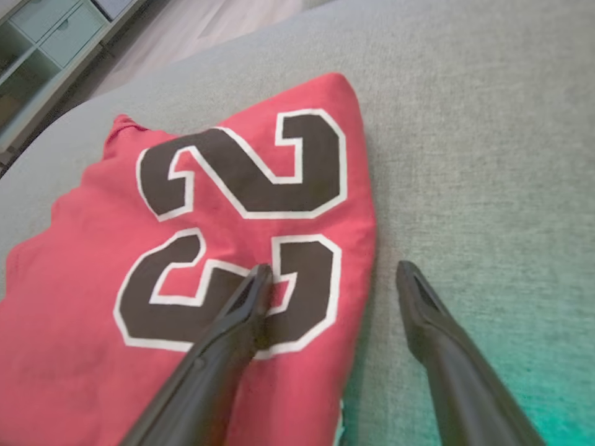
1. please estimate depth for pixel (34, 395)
4.8 inches
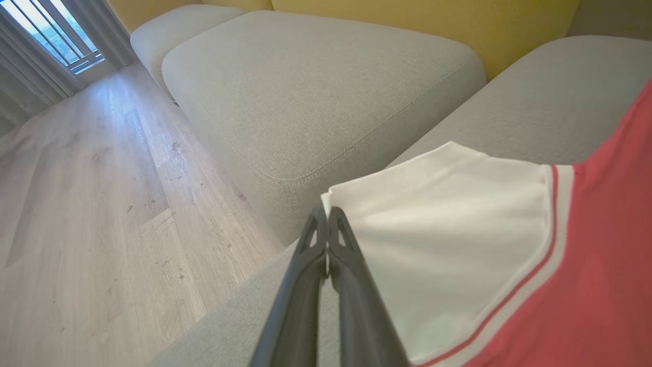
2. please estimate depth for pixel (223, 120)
21.5 inches
